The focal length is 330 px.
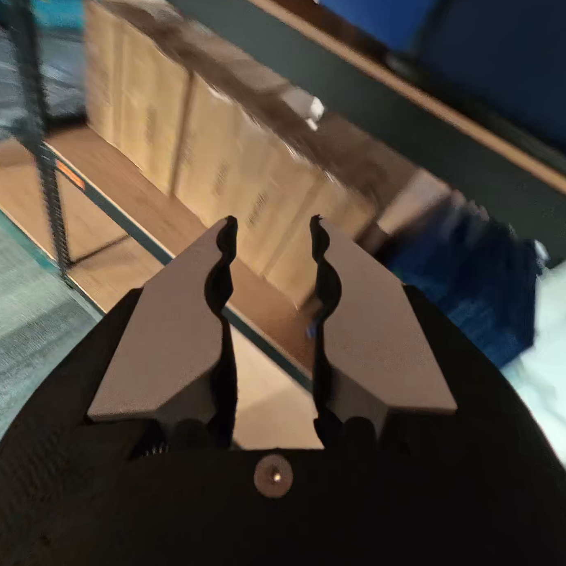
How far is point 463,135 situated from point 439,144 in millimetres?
23

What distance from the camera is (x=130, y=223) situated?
2.482 feet

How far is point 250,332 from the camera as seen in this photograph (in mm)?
716

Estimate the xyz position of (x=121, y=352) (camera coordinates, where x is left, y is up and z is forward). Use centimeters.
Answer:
(3.7, -1.5, 7.7)

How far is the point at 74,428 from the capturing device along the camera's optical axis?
2.49 inches

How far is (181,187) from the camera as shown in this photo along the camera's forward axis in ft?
2.58

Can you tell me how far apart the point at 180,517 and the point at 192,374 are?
0.03 m

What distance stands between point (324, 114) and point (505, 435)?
27.74 inches

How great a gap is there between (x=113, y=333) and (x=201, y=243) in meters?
0.04

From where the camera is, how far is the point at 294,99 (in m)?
0.65

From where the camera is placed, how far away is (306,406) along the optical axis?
4.098 ft

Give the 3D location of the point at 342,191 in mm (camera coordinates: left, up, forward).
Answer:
(-99, 156, 535)

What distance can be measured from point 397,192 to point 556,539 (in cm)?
58.1

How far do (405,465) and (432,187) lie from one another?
3.098ft

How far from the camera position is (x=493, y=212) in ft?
1.09

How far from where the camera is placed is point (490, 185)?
32.0cm

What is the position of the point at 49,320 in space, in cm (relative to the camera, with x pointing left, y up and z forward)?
(83.4, -12.6, 118.6)

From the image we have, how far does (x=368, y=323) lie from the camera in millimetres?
84
